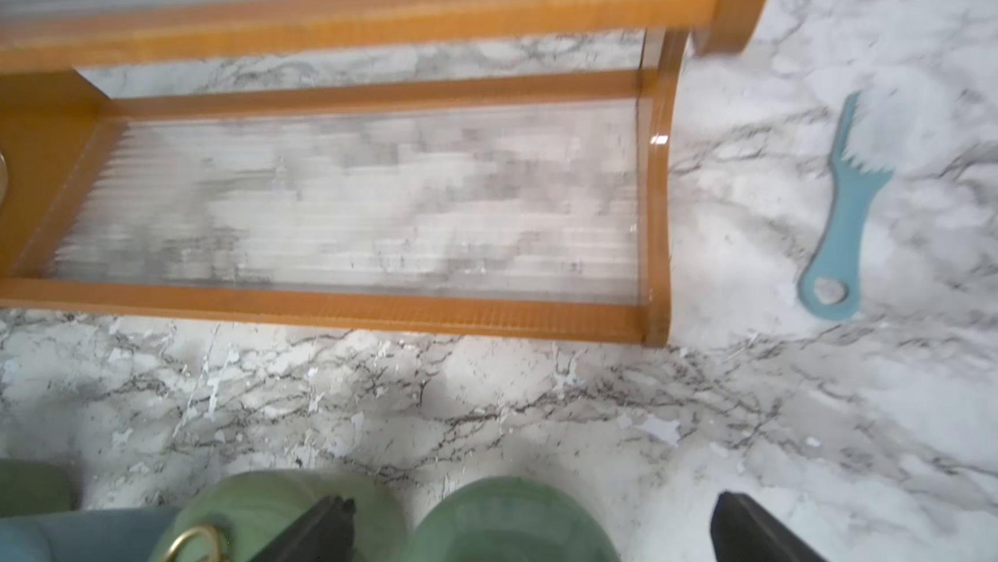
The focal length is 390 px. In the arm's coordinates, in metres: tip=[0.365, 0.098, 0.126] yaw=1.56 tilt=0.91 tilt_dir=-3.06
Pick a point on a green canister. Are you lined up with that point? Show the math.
Green canister: pixel (509, 561)
Going straight down, the gripper lands at: (550, 518)
Error right in the image: about -0.013 m
Error up in the image: about -0.011 m
Image right, in the arm's axes = (cos(yaw), sin(yaw)) = (cos(1.56), sin(1.56)) = (0.011, 1.000)
Image up, in the arm's axes = (-sin(yaw), cos(yaw)) = (-1.000, 0.011)
Move = error right * image right + error up * image up = -0.013 * (0.011, 1.000) + (-0.011) * (-1.000, 0.011) = (0.011, -0.013) m
Target = tip + move = (0.365, 0.098) + (0.011, -0.013) = (0.376, 0.085) m
Length of the move = sqrt(0.011^2 + (-0.013)^2) = 0.017 m
Lined up (within 0.02 m)? 0.017 < 0.02, so yes
